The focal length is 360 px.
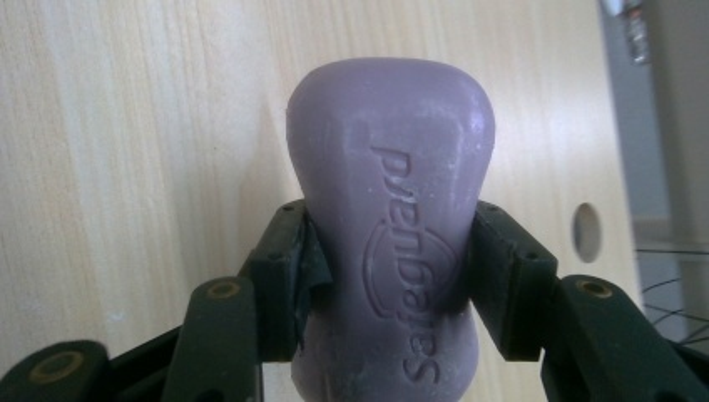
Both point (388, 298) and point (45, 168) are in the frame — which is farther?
point (45, 168)

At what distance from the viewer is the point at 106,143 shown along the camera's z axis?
12.5 cm

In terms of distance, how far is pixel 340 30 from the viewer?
18.0cm

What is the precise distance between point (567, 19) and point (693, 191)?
1.381 metres

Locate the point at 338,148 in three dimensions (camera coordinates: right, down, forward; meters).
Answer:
(-0.003, -0.010, 0.067)

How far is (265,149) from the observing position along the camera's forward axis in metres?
0.157

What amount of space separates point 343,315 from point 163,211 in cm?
9.2

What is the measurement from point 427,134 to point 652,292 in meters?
2.097

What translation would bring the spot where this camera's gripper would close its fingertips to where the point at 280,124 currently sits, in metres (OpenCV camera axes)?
(-0.041, -0.040, 0.048)

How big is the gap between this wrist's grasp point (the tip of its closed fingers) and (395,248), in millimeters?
42

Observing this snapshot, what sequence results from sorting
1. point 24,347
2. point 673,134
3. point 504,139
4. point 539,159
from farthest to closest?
point 673,134 > point 539,159 > point 504,139 > point 24,347

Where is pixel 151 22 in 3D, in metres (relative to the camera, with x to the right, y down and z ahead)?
(-0.076, -0.066, 0.134)

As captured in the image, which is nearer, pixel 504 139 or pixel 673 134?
pixel 504 139

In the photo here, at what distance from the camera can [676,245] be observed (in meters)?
1.404

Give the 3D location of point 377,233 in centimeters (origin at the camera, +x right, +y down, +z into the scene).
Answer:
(0.4, 0.6, 7.0)

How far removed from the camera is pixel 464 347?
81mm

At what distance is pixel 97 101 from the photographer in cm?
12.5

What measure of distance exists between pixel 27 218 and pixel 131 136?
40mm

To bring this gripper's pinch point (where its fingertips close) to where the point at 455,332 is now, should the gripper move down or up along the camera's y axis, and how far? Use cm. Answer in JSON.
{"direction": "down", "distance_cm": 2.2}

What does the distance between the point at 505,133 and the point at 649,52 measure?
4.777ft

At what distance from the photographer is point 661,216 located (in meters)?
1.475

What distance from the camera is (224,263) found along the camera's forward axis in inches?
5.73

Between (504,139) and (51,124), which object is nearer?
(51,124)

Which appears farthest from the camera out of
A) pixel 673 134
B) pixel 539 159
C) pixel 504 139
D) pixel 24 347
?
pixel 673 134

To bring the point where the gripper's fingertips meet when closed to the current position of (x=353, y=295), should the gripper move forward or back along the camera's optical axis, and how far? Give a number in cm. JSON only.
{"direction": "back", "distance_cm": 3.9}

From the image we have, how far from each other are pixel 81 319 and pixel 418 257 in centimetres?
11.7

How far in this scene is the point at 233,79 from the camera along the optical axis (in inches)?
5.91
